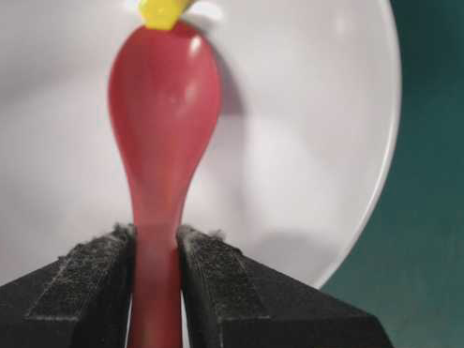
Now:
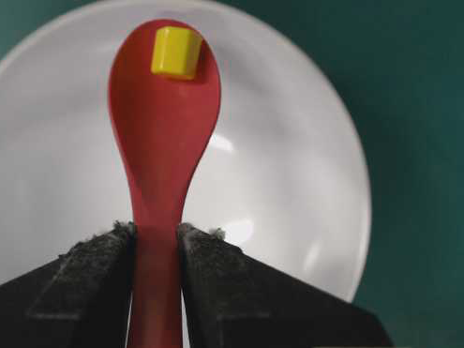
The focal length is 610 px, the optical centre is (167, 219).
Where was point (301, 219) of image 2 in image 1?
[314, 107]
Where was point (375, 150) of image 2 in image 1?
[408, 19]
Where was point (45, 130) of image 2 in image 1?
out of view
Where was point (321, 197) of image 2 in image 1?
[339, 77]
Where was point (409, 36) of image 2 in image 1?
out of view
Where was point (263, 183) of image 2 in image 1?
[268, 63]
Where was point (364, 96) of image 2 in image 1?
out of view
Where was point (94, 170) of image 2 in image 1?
[62, 55]
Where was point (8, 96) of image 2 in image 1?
out of view
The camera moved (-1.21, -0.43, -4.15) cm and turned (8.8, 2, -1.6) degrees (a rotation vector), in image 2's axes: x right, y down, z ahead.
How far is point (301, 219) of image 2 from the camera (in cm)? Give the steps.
Match in image 1: (314, 107)
Lens distortion: small
Without the rotation = (314, 107) rotated by (-8.8, -2, 1.6) degrees = (291, 206)
Shift in y = 206 - 219 = -13 px
Pixels from centre = 206 - 219 = -13 px
Depth = (focal length * move down - pixels from centre * move ahead) / shift = (610 * (-0.43) - (-13) * (-4.15)) / (-13) = (-262.3 - 53.95) / (-13) = -316.25 / (-13) = 24.3 cm
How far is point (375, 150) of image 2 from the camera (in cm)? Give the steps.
Match in image 1: (408, 19)
Lens distortion: small
Without the rotation = (408, 19) rotated by (-8.8, -2, 1.6) degrees = (379, 126)
Shift in y = 126 - 150 = -24 px
Pixels from centre = 126 - 219 = -93 px
Depth = (focal length * move down - pixels from centre * move ahead) / shift = (610 * (-0.43) - (-93) * (-4.15)) / (-24) = (-262.3 - 385.95) / (-24) = -648.25 / (-24) = 27.0 cm
